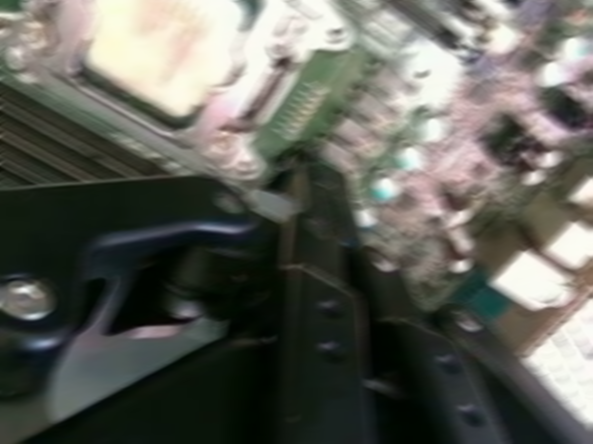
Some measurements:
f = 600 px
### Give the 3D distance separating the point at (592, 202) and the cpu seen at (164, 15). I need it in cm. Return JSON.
{"answer_cm": 16.0}

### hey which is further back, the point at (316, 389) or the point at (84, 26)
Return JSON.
{"answer": "point at (84, 26)"}

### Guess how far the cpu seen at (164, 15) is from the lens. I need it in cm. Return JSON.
{"answer_cm": 18.4}

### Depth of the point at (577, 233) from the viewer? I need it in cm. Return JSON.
{"answer_cm": 20.7}

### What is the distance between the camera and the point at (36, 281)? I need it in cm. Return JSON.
{"answer_cm": 7.5}

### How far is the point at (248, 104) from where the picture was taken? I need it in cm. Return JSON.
{"answer_cm": 20.2}

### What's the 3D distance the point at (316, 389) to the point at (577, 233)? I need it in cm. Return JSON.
{"answer_cm": 16.2}

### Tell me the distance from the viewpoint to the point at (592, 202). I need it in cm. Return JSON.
{"answer_cm": 21.6}

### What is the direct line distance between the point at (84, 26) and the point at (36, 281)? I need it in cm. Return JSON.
{"answer_cm": 13.4}

